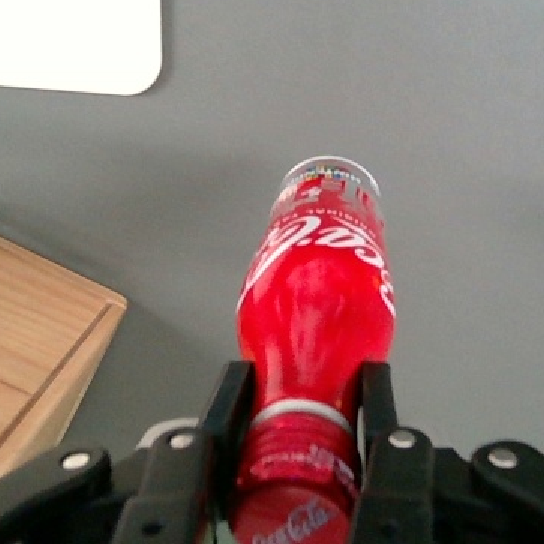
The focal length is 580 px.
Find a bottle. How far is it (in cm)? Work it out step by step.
Pixel: (316, 301)
Opposite edges: (241, 354), (385, 359)
Size in the image = √((385 − 241)² + (359 − 354)²) = 144 px
Physical size ≈ 4.0 cm
Distance from the camera = focal length × physical size / size in the image = 580 × 4.0 / 144 = 16.1 cm
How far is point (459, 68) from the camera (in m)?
0.522
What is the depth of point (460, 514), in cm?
9.7
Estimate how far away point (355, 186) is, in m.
0.254
